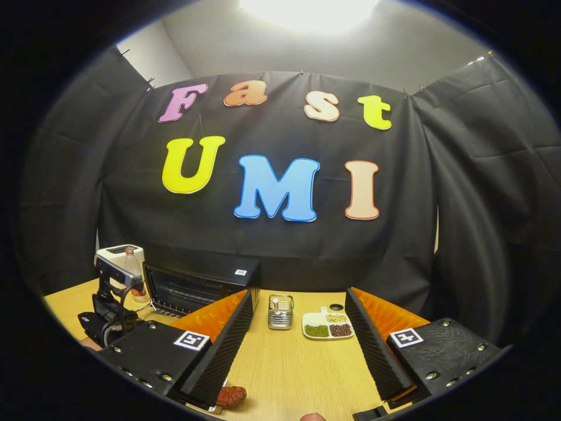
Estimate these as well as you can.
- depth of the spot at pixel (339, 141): 77.8 centimetres
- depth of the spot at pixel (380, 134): 77.9 centimetres
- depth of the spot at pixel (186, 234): 75.8 centimetres
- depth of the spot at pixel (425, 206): 70.2 centimetres
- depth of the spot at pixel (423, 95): 67.9 centimetres
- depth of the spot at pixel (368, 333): 7.8 centimetres
